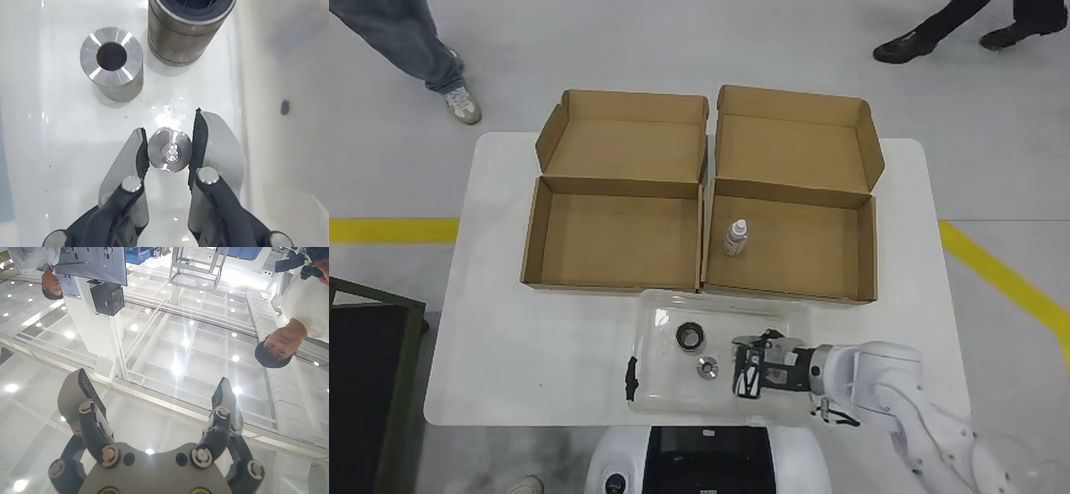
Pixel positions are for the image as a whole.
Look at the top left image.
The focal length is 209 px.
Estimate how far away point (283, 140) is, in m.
0.141
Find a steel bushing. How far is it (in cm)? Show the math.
Pixel: (111, 69)
Endpoints: (81, 64), (142, 64)
Size in pixels = 142 - 81 = 61 px
Physical size: about 3.7 cm
Depth = focal length * physical size / size in pixels = 209 * 3.7 / 61 = 12.7 cm
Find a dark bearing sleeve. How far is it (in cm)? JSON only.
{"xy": [185, 21], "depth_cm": 11.3}
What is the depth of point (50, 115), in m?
0.169
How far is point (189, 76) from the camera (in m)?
0.184
